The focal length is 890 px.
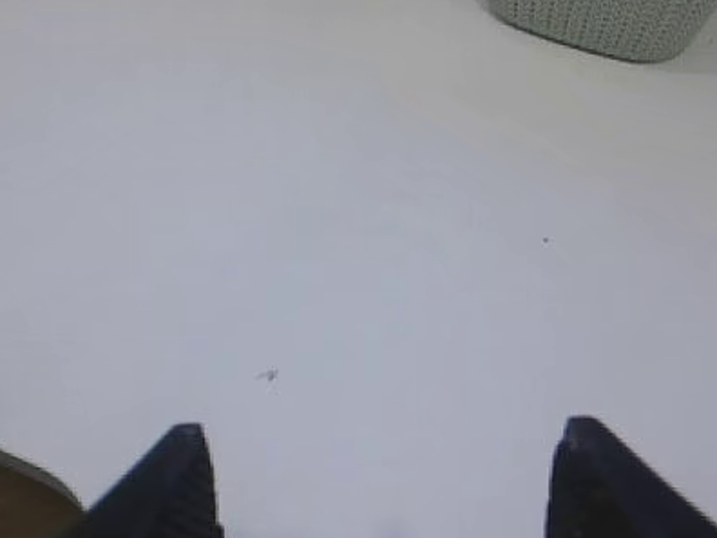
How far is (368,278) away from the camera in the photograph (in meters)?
0.406

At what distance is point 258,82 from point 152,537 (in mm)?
416

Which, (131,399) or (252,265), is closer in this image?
(131,399)

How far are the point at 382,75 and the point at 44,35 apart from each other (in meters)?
0.187

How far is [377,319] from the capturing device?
0.392m

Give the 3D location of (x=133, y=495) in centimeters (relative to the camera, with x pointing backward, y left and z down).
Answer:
(-9.4, 2.3, 2.4)

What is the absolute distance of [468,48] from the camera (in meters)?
0.508

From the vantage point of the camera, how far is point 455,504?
0.343m

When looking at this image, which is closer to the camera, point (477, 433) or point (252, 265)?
point (477, 433)

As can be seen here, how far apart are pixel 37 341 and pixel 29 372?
0.015 m

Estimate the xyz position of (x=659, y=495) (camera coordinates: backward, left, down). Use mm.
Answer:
(-96, -33, 25)

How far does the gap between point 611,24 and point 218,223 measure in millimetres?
243

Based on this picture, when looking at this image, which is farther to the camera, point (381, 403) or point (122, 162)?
point (122, 162)

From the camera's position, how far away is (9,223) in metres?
0.415

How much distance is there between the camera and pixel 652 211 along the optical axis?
438mm

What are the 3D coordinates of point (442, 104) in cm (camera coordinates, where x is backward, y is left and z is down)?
(-47.8, -4.6, -8.9)

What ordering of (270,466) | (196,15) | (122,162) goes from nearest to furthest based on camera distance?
(270,466)
(122,162)
(196,15)

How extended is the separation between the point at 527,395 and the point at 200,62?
0.258m

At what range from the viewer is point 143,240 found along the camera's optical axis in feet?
1.357

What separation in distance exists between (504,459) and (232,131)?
21.8 centimetres

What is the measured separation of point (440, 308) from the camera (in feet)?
1.303

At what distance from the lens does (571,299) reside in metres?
0.403

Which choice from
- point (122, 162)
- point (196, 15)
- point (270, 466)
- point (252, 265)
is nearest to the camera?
point (270, 466)
